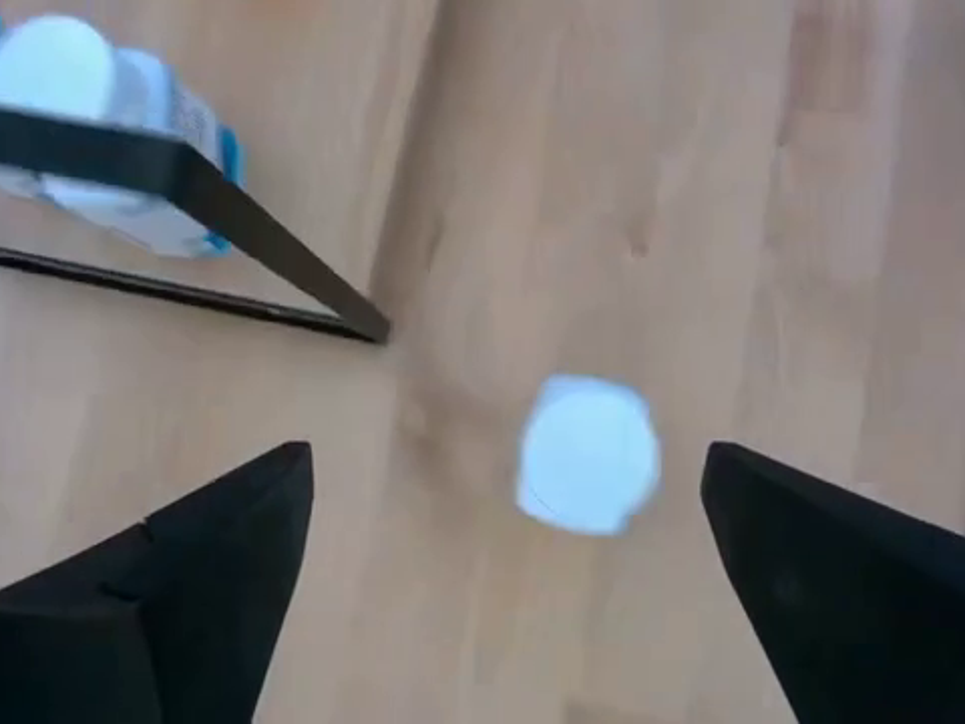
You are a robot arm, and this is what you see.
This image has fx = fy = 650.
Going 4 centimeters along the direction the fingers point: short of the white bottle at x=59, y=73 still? yes
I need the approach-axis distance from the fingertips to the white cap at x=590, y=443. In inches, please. Roughly 2.9 inches ahead of the tips.
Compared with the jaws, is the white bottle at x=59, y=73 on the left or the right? Left!
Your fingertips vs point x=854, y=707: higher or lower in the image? The fingertips are higher in the image.
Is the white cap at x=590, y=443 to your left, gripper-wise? no
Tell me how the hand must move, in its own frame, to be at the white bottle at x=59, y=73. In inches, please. It's 4.4 inches to the left, 2.8 inches up and 3.5 inches forward in the gripper's frame.
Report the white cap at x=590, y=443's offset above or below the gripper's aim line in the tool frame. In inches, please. For the arm to point straight at the white cap at x=590, y=443, its up/down shift in the gripper frame is 1.2 inches down.
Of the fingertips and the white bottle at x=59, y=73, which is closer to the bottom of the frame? The fingertips are nearer the bottom of the frame than the white bottle at x=59, y=73.
